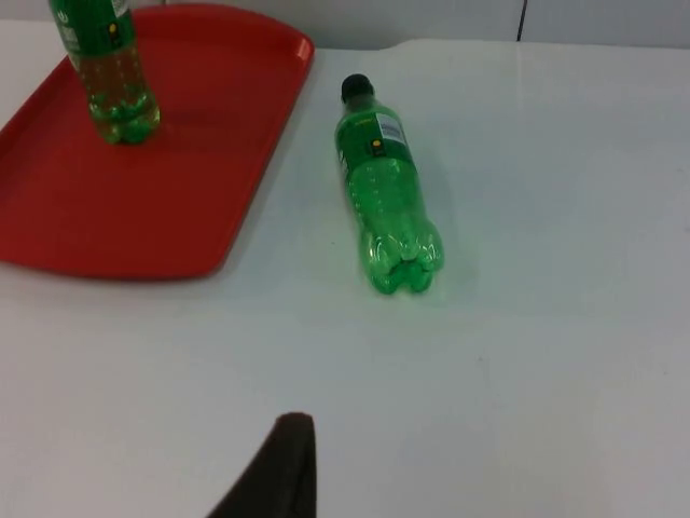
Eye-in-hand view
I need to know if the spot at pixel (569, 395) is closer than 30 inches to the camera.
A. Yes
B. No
A
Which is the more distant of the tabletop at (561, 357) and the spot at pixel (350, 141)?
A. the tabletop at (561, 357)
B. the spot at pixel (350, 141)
B
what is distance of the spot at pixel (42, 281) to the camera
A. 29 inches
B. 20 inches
B
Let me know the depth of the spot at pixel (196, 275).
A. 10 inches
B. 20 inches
B
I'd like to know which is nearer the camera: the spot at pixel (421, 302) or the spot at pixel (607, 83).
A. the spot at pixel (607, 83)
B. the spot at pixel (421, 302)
B
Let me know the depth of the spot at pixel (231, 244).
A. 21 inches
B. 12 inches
A
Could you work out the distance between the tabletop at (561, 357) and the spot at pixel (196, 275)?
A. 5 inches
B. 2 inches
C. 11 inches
C
